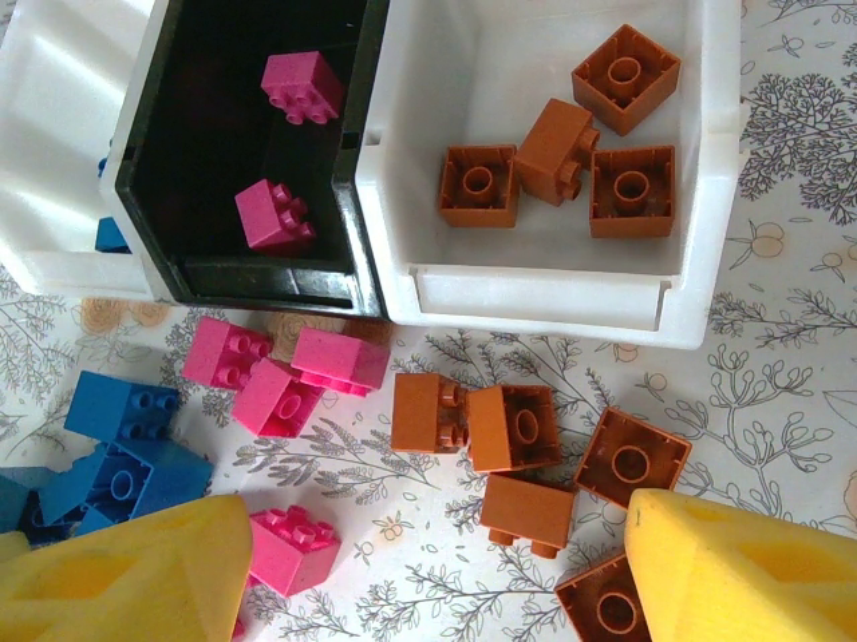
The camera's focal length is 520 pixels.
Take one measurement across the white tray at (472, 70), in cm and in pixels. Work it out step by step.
Physical size ≈ 12.0 cm
Edge pixels: (358, 168), (737, 174)
Size in pixels = √((737 - 358)² + (174 - 168)²) = 379 px
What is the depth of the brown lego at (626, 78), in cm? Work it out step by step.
Physical size ≈ 3.6 cm
Edge pixels: (598, 49), (654, 108)
Size in pixels = √((654 - 598)² + (108 - 49)²) = 81 px
Distance from the camera = focal length · physical size / size in pixels = 520 · 3.6 / 81 = 23.1 cm
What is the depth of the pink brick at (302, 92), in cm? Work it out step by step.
Physical size ≈ 3.5 cm
Edge pixels: (302, 52), (302, 121)
Size in pixels = 121 - 52 = 69 px
Distance from the camera = focal length · physical size / size in pixels = 520 · 3.5 / 69 = 26.4 cm
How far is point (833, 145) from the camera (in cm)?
21.0
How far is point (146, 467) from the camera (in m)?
0.24
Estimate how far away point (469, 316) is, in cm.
20.9
